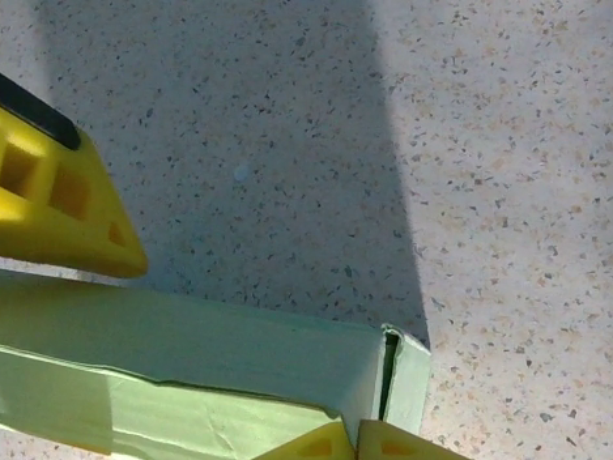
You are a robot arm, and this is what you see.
Question: Check whether the spot at pixel <123, 164> lies at a greater depth than the spot at pixel <454, 197>. Return a boolean.
Answer: True

Question: From the camera, how far is the spot at pixel <596, 293>? Round it.
Answer: The camera is 19 centimeters from the spot at pixel <596, 293>.

Question: Depth comparison between the spot at pixel <49, 239> and the spot at pixel <446, 92>: which is farther?
Answer: That's the spot at pixel <446, 92>.

Question: Pick the farther one: the spot at pixel <231, 21> or the spot at pixel <558, 131>.
Answer: I think the spot at pixel <231, 21>.

Question: The spot at pixel <596, 293> to the spot at pixel <123, 164>, how far? Round it.
Answer: About 23 centimeters.

Question: Now find how far the spot at pixel <446, 92> is from the spot at pixel <558, 131>. Round it.
Answer: About 5 centimeters.

